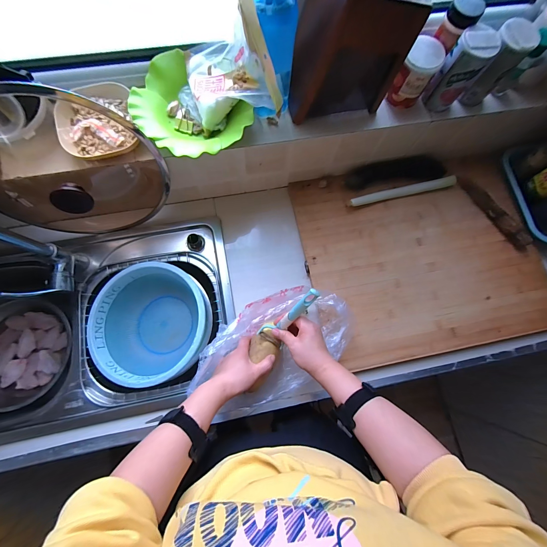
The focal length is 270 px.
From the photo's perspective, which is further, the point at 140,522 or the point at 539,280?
the point at 539,280

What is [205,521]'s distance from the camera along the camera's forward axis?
0.219 meters

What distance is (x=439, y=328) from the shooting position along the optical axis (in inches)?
23.58

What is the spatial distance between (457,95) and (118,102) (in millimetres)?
650

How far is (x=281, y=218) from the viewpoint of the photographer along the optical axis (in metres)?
0.689

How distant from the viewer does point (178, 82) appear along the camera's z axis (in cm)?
50.9

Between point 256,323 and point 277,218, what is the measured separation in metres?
0.317

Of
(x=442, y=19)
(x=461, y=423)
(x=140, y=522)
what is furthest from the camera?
(x=461, y=423)

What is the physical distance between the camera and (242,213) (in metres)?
0.675

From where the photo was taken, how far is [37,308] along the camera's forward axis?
698mm

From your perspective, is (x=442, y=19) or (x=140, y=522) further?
(x=442, y=19)

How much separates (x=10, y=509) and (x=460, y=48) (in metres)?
1.317

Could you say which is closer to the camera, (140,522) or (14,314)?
(140,522)

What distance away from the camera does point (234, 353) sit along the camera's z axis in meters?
0.507

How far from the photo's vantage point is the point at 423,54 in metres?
0.480

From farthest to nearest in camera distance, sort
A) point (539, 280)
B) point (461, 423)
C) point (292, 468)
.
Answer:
point (461, 423) > point (539, 280) > point (292, 468)

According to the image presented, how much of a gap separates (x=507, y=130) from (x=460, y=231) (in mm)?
253

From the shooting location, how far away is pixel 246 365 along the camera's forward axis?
48.4cm

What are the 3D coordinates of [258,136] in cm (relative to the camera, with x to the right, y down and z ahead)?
(-2.9, -26.8, 52.9)

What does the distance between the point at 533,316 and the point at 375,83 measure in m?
0.612

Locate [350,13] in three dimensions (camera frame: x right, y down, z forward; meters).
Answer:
(0.102, -0.342, 0.355)

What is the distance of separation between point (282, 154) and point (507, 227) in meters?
0.556

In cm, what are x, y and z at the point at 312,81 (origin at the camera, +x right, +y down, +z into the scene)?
(6.5, -32.2, 45.4)
